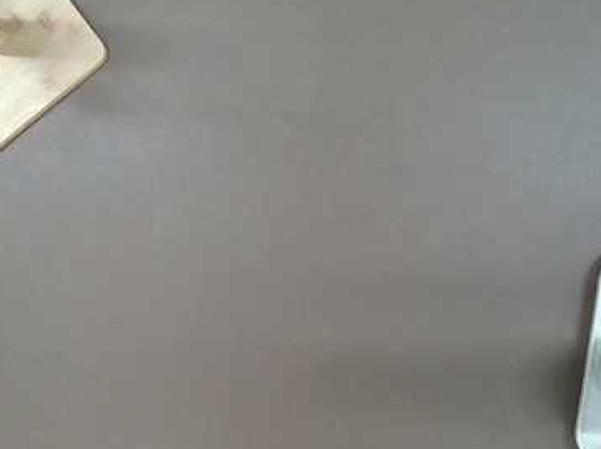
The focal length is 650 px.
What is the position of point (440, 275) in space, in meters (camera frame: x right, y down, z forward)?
(0.136, 0.051, 0.649)

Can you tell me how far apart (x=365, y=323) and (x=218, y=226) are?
0.572ft

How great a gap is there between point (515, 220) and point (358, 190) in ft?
0.508

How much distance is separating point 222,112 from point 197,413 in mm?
303

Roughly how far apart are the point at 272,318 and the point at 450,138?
245 mm

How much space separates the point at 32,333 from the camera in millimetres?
627

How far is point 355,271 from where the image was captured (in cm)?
64.4

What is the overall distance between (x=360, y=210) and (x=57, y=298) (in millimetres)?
315

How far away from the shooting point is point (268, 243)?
0.638 metres

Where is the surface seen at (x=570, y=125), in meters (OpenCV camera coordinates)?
(0.255, -0.093, 0.651)

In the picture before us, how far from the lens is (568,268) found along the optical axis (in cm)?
65.7

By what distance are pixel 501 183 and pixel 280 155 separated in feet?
0.707

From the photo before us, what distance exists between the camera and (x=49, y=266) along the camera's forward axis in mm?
626

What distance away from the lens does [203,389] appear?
640mm

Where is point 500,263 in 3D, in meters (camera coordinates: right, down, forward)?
(0.194, 0.039, 0.653)

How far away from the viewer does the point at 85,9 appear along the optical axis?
620 millimetres

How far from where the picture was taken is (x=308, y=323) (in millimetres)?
644

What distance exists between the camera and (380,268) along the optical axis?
64.6cm
